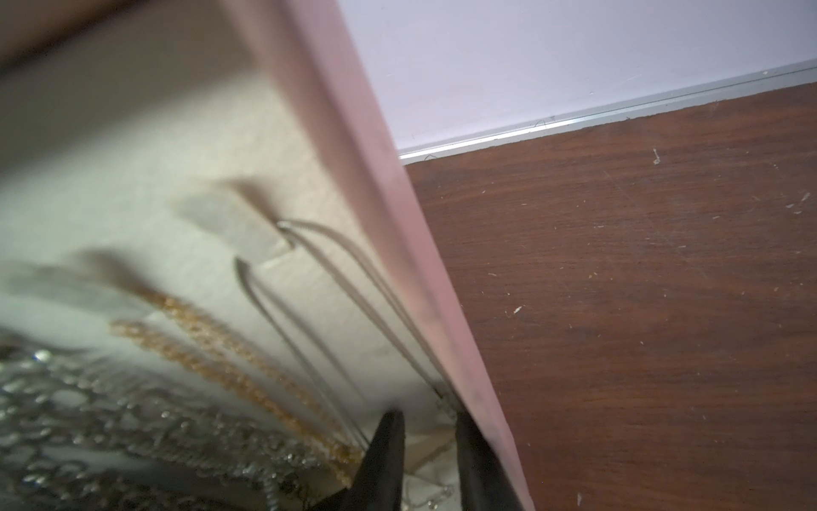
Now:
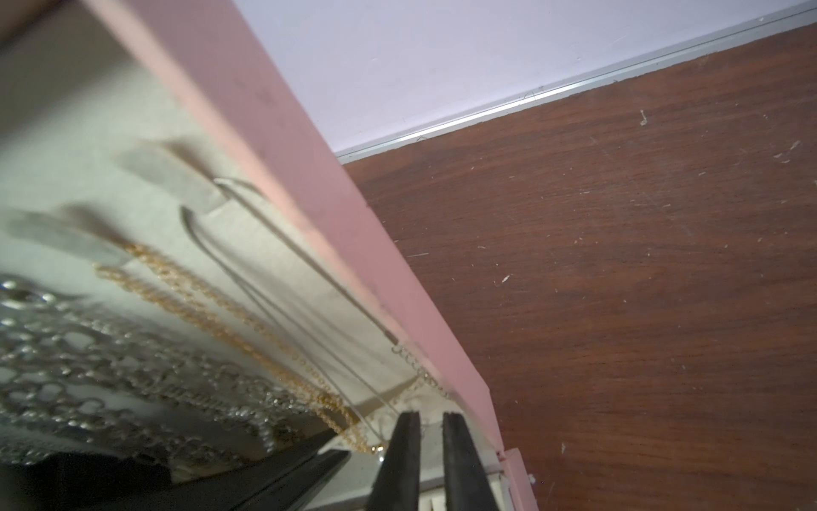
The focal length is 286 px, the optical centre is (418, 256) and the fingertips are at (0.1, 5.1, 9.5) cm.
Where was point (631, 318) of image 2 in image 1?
[649, 361]
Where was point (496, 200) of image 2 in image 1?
[508, 227]
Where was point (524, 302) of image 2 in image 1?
[537, 337]
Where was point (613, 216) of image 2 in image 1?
[628, 253]
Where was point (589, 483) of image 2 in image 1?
out of view
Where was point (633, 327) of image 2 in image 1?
[651, 371]
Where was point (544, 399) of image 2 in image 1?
[558, 443]
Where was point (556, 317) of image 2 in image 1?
[570, 354]
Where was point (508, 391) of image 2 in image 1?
[520, 432]
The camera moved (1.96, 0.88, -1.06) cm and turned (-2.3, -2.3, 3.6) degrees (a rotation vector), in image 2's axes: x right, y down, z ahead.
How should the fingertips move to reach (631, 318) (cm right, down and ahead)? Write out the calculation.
Match in image 1: (649, 361)
Lens distortion: small
With the camera's turn undone = (649, 361) rotated by (2.3, 2.3, -3.6) degrees = (671, 336)
Disparity in x = 671 − 631 = 40 px
Pixels from centre = 671 − 418 = 253 px
Depth = (focal length × move right − pixels from centre × move ahead) ÷ disparity = (286 × 1.96 − 253 × (-1.06)) ÷ 40 = (560.56 − (-268.18)) ÷ 40 = 828.74 ÷ 40 = 20.7 cm
Right of the camera ≈ 15.4 cm
Down from the camera ≈ 4.2 cm
Offset = (right, down, depth) − fingertips = (15.4, 4.2, 20.7) − (0.1, 5.1, 9.5) = (15.3, -0.9, 11.2) cm
Between the fingers? no
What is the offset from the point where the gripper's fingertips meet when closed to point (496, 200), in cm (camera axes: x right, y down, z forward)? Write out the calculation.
Match in image 1: (508, 227)
Lens distortion: small
With the camera's turn undone = (508, 227) rotated by (2.3, 2.3, -3.6) degrees = (519, 209)
Disparity in x = 519 − 496 = 23 px
Pixels from centre = 519 − 418 = 101 px
Depth = (focal length × move right − pixels from centre × move ahead) ÷ disparity = (286 × 1.96 − 101 × (-1.06)) ÷ 23 = (560.56 − (-107.06)) ÷ 23 = 667.62 ÷ 23 = 29.0 cm
Right of the camera ≈ 7.8 cm
Down from the camera ≈ -5.3 cm
Offset = (right, down, depth) − fingertips = (7.8, -5.3, 29.0) − (0.1, 5.1, 9.5) = (7.7, -10.4, 19.5) cm
Between the fingers? no
